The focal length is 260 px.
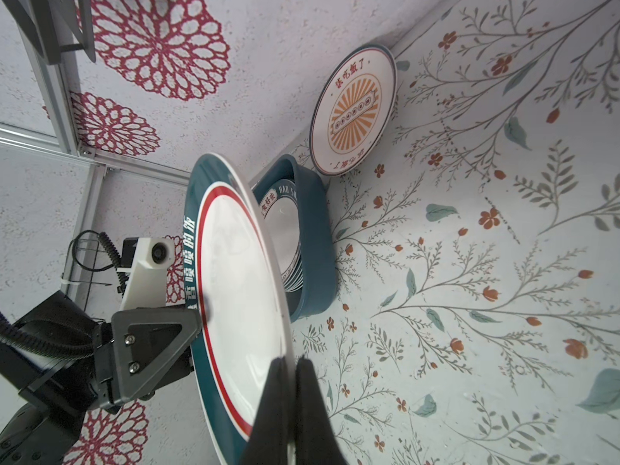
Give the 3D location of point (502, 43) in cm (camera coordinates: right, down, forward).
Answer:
(17.6, -16.3, 24.8)

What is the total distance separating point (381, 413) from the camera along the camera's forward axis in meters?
0.299

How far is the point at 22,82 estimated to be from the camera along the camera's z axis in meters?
0.418

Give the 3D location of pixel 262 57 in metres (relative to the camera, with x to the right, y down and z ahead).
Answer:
(-0.076, -0.261, 0.403)

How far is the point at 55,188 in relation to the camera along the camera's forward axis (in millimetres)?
564

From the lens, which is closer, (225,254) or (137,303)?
(225,254)

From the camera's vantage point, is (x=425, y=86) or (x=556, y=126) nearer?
(x=556, y=126)

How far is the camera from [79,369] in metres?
0.234

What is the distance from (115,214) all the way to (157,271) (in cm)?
49.5

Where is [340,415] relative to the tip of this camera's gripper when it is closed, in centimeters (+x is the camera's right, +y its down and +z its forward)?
(4.5, 17.4, 25.2)

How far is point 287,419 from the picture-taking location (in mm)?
69

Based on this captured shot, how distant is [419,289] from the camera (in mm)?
282

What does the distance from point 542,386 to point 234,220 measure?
24.1 cm

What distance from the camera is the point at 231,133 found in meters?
0.570

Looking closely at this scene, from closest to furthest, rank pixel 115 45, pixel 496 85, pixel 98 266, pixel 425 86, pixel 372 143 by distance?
pixel 496 85 < pixel 425 86 < pixel 372 143 < pixel 115 45 < pixel 98 266

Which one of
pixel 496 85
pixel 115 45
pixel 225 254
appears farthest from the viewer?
pixel 115 45

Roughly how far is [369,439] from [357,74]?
1.502 feet

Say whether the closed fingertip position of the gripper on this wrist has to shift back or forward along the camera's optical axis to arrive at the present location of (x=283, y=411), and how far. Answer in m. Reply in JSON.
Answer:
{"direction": "back", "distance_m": 0.026}

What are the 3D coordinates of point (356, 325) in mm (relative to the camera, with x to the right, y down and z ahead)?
(59, 112, 345)

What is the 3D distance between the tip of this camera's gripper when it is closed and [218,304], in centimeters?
11.1

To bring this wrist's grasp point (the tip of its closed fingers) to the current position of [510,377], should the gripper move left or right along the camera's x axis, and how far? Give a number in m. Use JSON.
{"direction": "right", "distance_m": 0.162}

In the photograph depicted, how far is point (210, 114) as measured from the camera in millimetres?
513

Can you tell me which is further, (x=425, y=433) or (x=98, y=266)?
(x=98, y=266)

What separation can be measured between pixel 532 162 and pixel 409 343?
18.9 centimetres

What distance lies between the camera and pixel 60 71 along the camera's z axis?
0.382 m

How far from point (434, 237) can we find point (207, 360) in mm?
240

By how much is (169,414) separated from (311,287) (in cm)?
57.1
